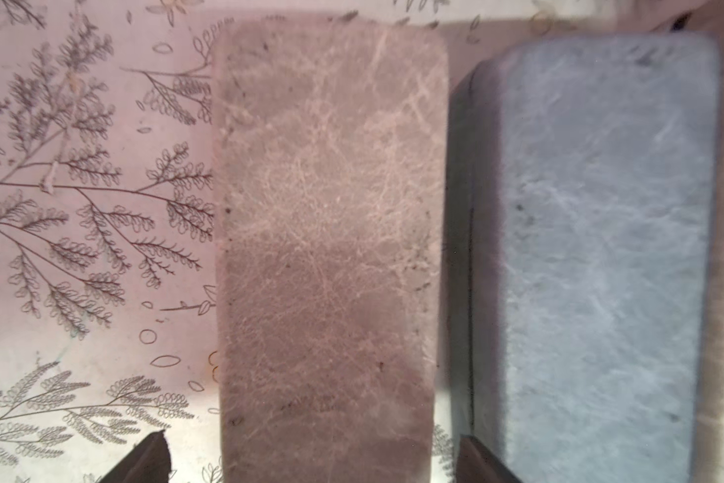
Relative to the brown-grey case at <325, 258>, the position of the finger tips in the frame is lower.
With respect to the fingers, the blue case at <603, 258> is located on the right.
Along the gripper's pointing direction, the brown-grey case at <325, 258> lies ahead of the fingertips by 2cm.
